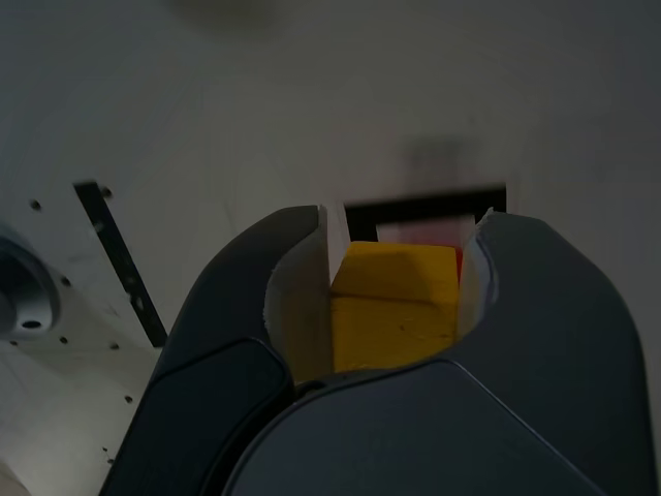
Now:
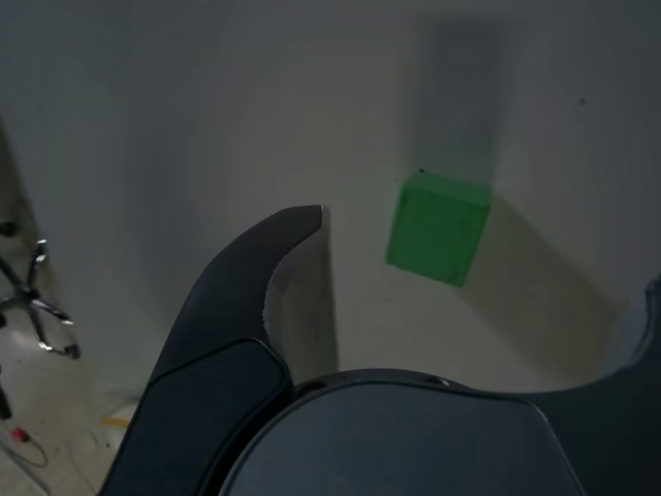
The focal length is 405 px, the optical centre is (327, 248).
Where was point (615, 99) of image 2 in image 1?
out of view
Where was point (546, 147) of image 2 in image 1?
out of view
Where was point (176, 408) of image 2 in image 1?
on the gripper
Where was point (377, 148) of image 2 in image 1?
out of view
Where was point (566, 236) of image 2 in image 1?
out of view
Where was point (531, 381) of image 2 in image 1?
[202, 38]
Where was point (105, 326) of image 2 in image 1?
out of view
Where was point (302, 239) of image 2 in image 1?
on the gripper
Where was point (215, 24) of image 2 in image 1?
out of view
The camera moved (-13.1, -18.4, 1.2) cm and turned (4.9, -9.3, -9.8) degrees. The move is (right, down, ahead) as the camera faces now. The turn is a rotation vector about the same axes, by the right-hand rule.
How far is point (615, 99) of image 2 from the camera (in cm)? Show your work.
Same point in image 1: out of view, so can't triangulate
Depth by eye ≈ 17.3 cm
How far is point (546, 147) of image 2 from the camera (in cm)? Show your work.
Same point in image 1: out of view, so can't triangulate
Depth by eye ≈ 18.9 cm
